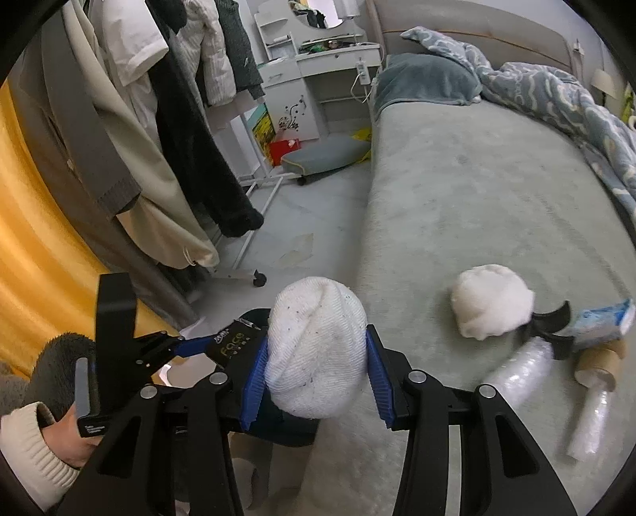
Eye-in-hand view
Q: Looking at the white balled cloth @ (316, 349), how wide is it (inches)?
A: 1.6 inches.
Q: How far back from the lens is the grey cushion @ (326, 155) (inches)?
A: 46.2 inches.
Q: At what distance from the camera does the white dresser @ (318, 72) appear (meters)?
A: 1.072 meters.
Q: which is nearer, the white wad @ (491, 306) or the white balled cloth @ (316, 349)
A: The white balled cloth.
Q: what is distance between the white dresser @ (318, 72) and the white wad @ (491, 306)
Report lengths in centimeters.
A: 148.9 centimeters.
